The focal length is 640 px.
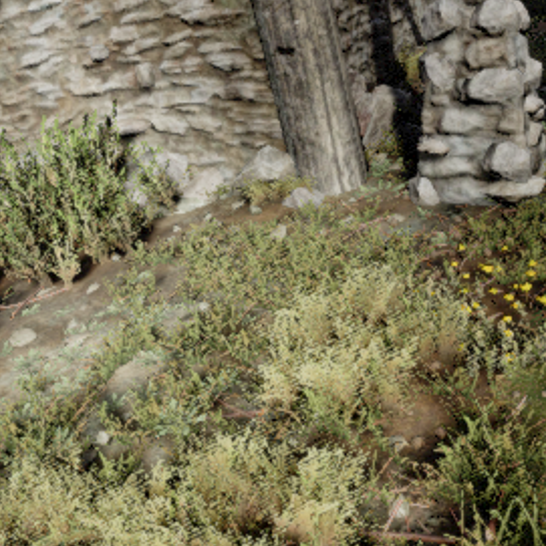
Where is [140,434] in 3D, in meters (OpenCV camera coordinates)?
(-0.50, 0.59, 2.71)

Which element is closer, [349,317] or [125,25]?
[349,317]

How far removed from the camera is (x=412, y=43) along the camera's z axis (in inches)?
313

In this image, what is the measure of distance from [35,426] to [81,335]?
0.66m

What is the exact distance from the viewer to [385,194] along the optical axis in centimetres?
437

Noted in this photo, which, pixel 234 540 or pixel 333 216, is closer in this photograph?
pixel 234 540

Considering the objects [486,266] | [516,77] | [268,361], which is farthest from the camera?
[516,77]

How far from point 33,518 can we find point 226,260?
5.74ft

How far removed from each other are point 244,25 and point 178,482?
318 centimetres

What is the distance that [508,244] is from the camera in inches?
135

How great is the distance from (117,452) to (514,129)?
8.93ft

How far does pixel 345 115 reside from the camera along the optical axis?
4413mm

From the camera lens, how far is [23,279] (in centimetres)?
410

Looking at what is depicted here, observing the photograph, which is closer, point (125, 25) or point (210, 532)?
point (210, 532)

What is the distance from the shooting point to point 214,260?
12.2 ft

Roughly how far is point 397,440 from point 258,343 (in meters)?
0.92

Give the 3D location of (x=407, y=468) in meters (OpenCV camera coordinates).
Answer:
(0.47, 0.64, 2.35)

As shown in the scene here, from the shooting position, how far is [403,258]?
134 inches

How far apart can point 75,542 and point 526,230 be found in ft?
8.10

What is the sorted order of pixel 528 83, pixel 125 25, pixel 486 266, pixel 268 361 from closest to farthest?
pixel 268 361
pixel 486 266
pixel 528 83
pixel 125 25

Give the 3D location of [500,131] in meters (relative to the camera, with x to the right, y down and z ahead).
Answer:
(1.39, -0.86, 3.74)

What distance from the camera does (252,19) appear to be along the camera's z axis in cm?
434

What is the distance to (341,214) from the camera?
4.14 m
